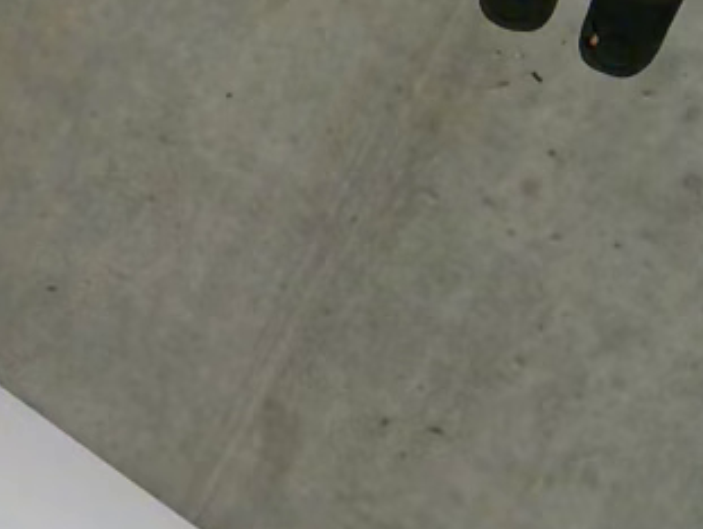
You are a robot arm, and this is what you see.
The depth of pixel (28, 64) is 0.78 meters.
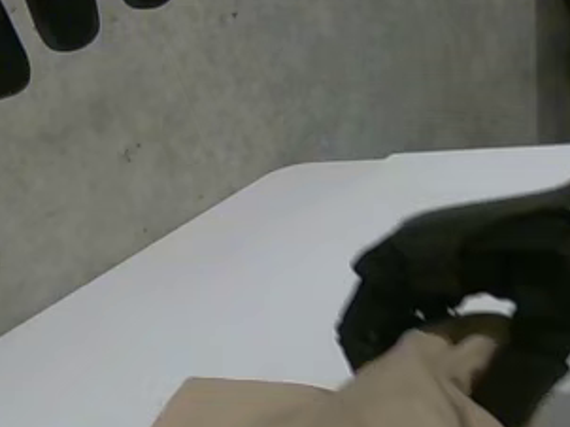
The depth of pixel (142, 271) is 0.79 meters.
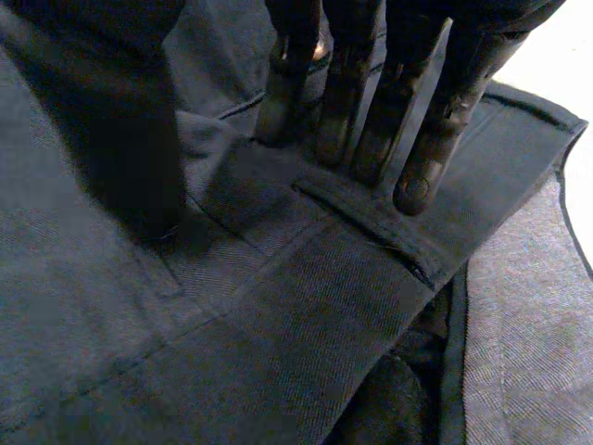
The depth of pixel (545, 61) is 0.48 meters.
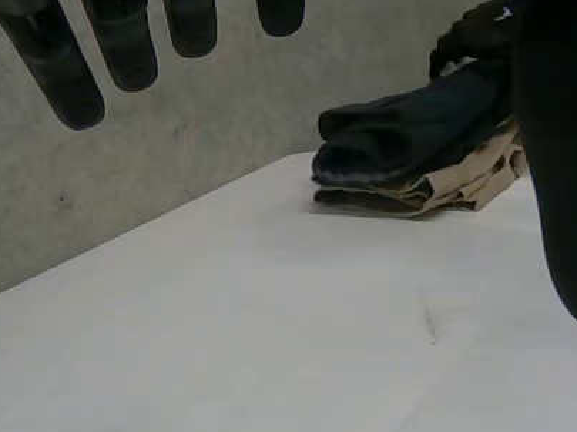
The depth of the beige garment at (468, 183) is 0.61 meters.
